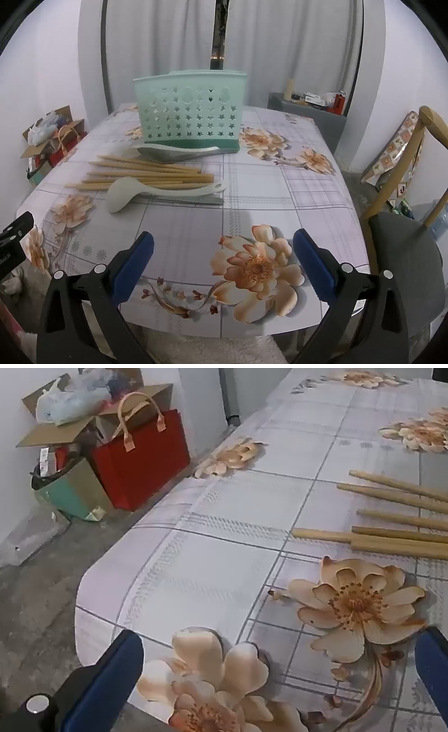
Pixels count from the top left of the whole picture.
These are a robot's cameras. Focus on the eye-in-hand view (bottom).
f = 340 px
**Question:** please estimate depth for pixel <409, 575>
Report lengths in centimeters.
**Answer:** 21.1 cm

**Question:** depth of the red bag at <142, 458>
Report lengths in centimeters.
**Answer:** 117.3 cm

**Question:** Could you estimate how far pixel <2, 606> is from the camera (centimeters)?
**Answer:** 98.5 cm

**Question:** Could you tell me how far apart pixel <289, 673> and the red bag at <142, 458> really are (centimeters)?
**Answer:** 111.6 cm

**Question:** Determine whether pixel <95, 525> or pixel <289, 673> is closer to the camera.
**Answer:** pixel <289, 673>

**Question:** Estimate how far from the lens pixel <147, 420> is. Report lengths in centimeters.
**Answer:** 112.7 cm

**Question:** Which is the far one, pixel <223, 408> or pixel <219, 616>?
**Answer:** pixel <223, 408>

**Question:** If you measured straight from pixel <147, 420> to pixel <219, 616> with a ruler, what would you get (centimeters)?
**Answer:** 106.6 cm

